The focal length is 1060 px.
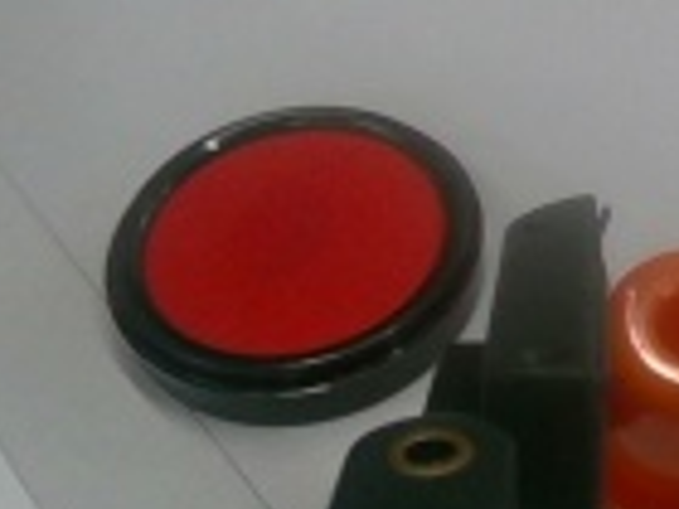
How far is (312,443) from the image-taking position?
0.190 meters

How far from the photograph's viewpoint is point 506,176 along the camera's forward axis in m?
0.222

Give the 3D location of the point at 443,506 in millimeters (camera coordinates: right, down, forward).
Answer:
(6, 15, 65)

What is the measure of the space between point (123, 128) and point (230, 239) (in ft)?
0.189

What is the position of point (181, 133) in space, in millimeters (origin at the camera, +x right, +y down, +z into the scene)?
(-33, -27, 247)

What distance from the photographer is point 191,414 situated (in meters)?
0.199

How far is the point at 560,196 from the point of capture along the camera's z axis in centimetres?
21.6

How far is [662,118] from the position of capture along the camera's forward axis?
226 millimetres

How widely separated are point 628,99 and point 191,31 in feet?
0.353

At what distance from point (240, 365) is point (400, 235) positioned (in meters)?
0.038

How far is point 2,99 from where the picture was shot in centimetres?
26.3

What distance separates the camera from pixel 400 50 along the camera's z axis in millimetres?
254

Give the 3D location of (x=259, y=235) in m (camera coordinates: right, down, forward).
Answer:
(-0.014, -0.004, 0.206)

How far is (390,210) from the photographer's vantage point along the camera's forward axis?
0.205 meters

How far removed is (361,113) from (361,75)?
3.1 cm

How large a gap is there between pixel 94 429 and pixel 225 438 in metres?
0.023

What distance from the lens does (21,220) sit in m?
0.237
